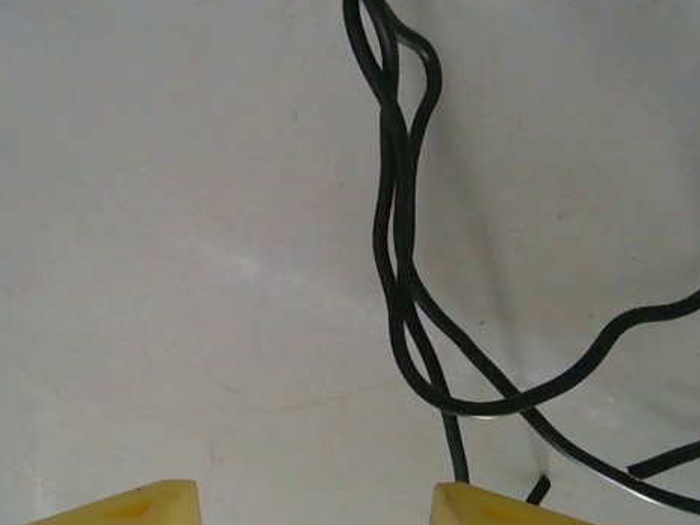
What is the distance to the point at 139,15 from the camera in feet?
0.413

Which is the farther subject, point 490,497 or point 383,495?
point 383,495

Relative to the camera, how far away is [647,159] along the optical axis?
10.8 cm

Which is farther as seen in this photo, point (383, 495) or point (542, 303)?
point (383, 495)

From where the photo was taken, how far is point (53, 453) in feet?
0.578

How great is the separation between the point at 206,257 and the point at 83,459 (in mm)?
84

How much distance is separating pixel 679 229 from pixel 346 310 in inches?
2.59

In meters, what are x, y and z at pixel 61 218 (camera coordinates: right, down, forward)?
(-0.074, -0.011, 0.148)

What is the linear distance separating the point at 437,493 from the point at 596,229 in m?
0.058

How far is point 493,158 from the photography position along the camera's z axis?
0.377 ft

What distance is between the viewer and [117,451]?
6.60 inches

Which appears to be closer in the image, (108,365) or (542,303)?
(542,303)

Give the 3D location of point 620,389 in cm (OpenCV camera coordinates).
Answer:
(5.4, 2.6, 12.1)

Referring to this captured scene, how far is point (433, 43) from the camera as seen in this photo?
11.2cm

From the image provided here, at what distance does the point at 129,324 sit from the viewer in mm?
152

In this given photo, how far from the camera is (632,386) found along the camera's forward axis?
120 mm

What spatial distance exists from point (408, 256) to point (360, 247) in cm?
1.3
